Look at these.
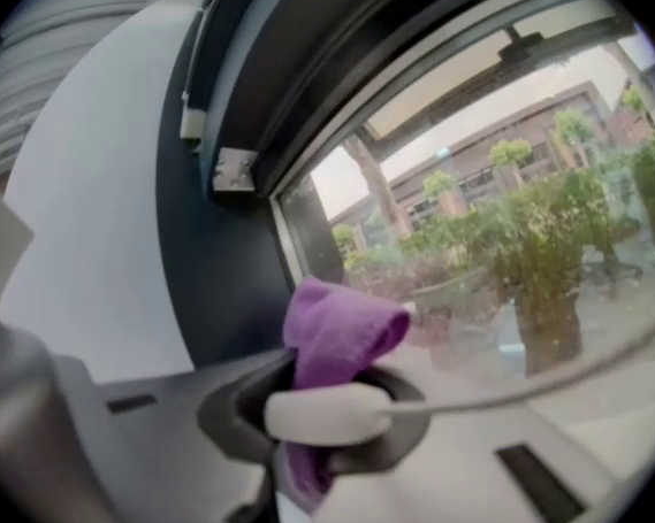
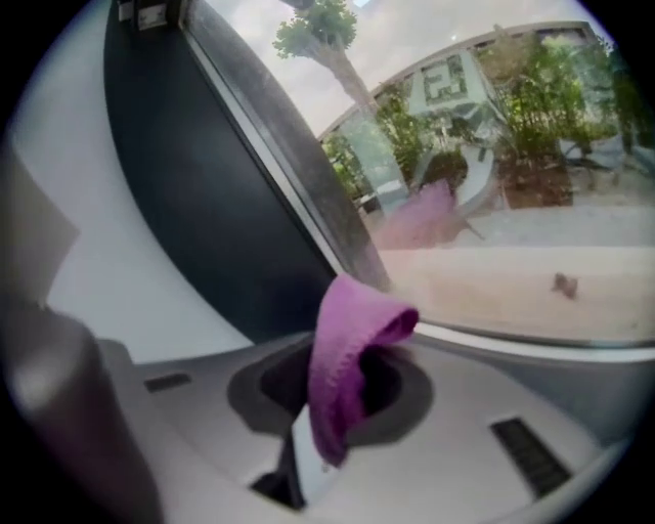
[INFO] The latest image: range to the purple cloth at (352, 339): 76 mm
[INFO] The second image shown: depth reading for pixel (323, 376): 75 mm
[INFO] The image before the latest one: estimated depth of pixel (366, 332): 77 mm
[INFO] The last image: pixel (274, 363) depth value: 60 mm
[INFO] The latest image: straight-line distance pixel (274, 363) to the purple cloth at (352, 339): 41 mm
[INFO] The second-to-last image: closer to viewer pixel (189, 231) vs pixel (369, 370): pixel (369, 370)
